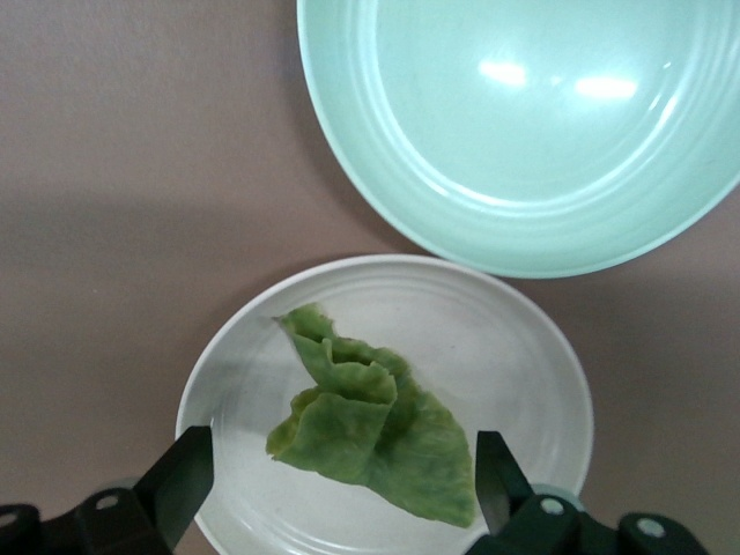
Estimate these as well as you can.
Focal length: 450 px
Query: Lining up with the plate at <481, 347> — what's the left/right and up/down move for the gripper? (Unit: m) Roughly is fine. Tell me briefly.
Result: 0.06 m to the right and 0.03 m up, roughly.
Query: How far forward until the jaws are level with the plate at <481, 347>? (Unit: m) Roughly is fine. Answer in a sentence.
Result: It's 0.05 m.
